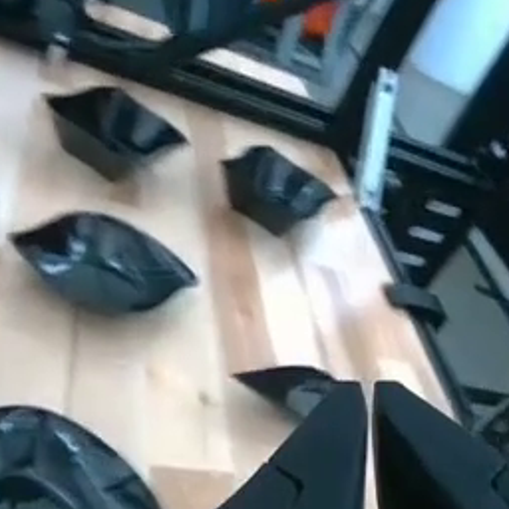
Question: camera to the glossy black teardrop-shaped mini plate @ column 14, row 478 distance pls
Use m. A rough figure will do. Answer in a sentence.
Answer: The glossy black teardrop-shaped mini plate @ column 14, row 478 sits about 0.27 metres away.

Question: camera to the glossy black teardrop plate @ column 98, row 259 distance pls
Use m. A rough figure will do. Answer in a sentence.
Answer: The glossy black teardrop plate @ column 98, row 259 sits about 0.39 metres away.

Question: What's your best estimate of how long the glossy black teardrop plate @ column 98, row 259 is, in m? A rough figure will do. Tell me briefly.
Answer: around 0.09 metres

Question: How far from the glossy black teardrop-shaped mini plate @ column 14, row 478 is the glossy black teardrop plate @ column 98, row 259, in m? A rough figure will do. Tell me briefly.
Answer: Just about 0.16 metres.

